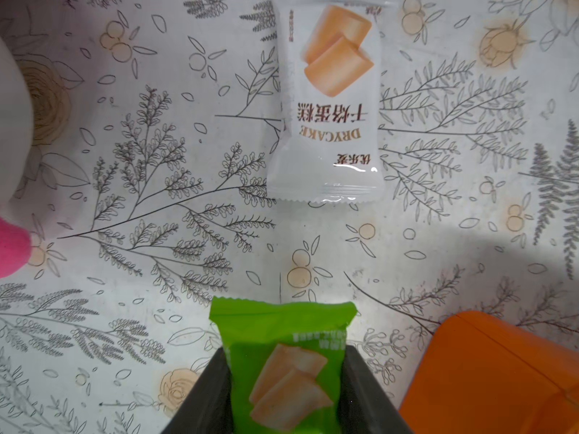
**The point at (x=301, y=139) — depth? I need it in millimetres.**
110 millimetres

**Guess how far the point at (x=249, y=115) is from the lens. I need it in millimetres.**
119 millimetres

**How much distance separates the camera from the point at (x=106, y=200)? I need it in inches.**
4.7 inches

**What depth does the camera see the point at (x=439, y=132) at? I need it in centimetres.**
12.5 centimetres

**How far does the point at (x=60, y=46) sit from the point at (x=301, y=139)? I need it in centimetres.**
12.4 centimetres

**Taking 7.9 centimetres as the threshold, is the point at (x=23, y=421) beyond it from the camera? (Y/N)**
Y

